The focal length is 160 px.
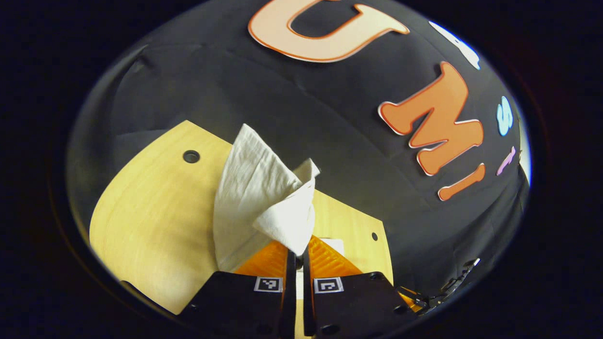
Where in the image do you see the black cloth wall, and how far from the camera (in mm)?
(327, 130), 407 mm

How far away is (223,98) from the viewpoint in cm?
38.6

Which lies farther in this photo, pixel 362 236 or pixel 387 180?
pixel 362 236

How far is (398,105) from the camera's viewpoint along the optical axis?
0.276 meters

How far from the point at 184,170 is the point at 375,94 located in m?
0.547

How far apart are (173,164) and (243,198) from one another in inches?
13.98

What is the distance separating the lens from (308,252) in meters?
0.099

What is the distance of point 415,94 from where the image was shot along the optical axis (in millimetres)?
235

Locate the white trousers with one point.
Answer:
[260, 202]

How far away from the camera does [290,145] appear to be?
0.485 metres

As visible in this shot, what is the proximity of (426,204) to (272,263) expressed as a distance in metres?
0.785

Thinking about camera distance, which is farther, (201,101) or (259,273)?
(201,101)

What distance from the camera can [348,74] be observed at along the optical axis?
0.262 m

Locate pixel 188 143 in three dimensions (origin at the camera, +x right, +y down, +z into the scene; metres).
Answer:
(-0.388, -0.105, 0.424)

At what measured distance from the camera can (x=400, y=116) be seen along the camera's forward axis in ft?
0.967

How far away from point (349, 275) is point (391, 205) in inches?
27.50

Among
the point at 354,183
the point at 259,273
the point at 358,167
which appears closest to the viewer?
the point at 259,273

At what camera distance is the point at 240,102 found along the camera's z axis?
0.391m

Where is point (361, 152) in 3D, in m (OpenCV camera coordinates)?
(0.180, -0.058, 0.435)
